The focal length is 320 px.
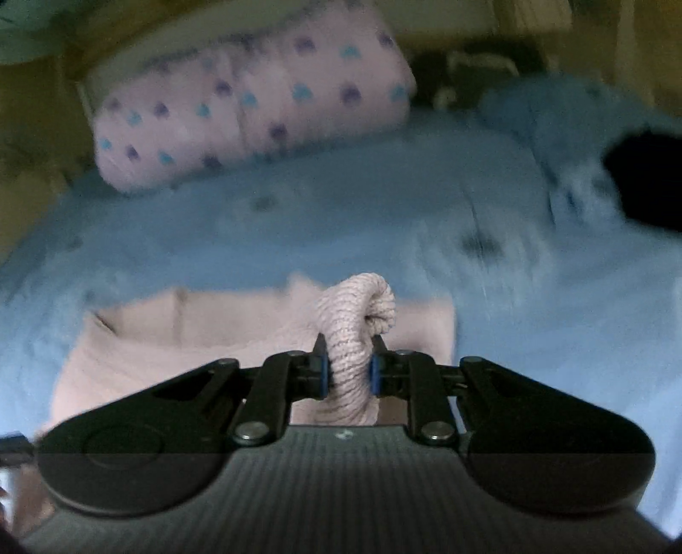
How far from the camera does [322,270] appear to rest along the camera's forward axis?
1.165 ft

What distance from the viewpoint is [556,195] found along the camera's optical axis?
14.54 inches

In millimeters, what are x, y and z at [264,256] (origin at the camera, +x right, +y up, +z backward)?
(-106, 11, -403)

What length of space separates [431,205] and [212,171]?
57.7 cm

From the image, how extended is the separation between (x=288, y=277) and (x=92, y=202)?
3.702 feet

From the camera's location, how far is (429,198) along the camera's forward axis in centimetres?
44.8

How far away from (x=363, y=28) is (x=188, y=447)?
0.768 metres

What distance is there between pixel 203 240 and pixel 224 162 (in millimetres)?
324

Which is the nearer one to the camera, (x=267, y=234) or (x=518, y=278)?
(x=518, y=278)

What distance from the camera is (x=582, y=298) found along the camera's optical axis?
0.794 feet

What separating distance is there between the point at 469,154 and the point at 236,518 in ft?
2.091

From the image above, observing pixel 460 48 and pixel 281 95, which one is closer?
pixel 281 95

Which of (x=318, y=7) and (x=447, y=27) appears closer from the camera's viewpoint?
(x=318, y=7)

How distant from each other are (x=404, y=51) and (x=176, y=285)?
116.4 centimetres

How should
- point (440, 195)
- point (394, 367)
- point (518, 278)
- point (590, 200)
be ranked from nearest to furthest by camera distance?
1. point (394, 367)
2. point (518, 278)
3. point (590, 200)
4. point (440, 195)

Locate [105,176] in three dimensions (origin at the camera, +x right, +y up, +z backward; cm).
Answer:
(-70.5, 26.0, -70.8)

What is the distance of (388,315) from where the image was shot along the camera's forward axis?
0.158m

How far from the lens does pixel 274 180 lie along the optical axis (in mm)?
644

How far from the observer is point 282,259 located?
0.388 m

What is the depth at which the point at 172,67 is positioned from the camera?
64.6cm

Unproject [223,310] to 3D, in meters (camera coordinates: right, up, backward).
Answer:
(-0.134, -0.049, -0.329)

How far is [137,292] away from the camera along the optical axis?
0.397 m

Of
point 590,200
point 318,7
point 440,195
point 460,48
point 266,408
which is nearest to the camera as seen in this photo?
point 266,408
